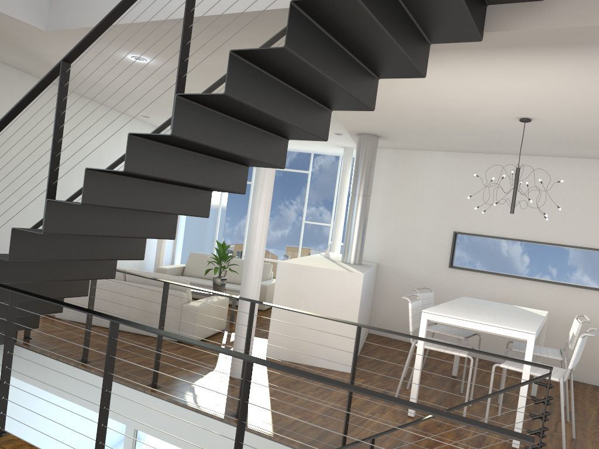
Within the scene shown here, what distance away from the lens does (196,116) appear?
2.22 meters

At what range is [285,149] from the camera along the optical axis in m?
2.90

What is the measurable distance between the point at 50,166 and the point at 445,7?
1.92 m

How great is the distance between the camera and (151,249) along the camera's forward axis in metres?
8.68

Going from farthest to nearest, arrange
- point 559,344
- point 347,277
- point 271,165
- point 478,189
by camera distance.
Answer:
point 478,189 → point 559,344 → point 347,277 → point 271,165

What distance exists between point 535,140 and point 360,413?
9.54 feet

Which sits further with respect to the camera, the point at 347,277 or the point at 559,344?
the point at 559,344

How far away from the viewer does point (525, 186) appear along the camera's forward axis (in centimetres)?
541

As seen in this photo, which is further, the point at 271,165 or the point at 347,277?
the point at 347,277

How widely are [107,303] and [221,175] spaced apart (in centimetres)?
257

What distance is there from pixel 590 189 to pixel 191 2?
450 centimetres

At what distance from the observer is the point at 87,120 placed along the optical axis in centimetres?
662

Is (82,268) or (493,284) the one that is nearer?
(82,268)

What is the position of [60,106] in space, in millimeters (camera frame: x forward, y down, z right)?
(2477, -631, -1141)

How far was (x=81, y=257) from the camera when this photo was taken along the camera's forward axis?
9.76ft

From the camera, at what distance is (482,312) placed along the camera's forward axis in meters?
3.75

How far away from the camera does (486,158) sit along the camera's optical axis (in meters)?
5.60

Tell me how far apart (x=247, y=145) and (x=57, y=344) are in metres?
2.60

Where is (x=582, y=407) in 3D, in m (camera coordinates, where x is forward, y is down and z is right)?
(4.25, 1.39, 2.33)

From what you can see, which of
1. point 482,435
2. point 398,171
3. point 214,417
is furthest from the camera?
point 398,171

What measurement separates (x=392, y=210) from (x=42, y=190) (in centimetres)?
407

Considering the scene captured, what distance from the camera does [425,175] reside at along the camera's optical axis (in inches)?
233

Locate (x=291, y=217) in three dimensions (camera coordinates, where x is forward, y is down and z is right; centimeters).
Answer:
(904, -35, -14)
